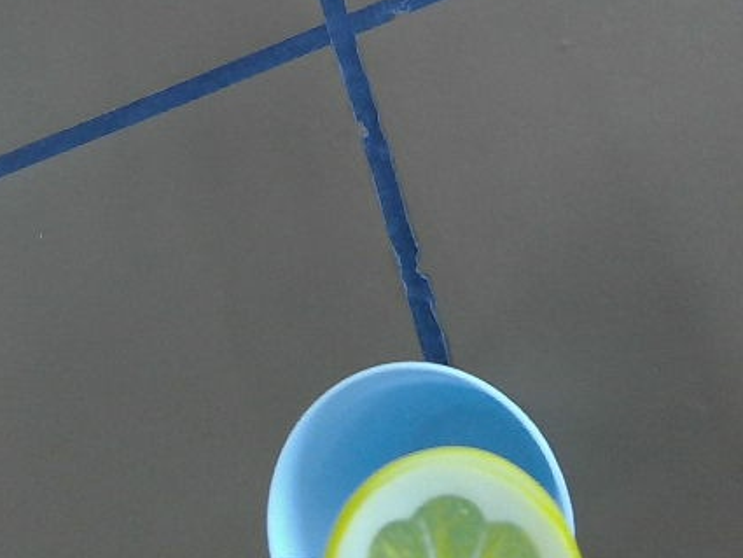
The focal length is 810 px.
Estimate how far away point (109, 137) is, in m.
0.348
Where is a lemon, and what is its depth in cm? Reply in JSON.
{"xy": [448, 516], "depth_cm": 13.8}
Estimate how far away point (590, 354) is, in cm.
27.8
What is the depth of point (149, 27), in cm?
35.4
